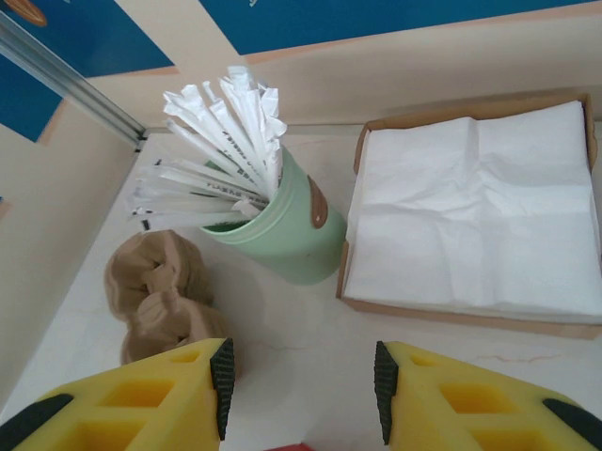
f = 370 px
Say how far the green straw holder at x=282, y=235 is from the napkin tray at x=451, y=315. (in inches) 6.4
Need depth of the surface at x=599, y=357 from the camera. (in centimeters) 29.0
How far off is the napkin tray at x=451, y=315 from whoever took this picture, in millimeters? 315
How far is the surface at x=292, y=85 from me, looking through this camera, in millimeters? 488
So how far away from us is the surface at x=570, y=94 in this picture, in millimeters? 335
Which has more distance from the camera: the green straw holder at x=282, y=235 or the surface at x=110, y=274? surface at x=110, y=274
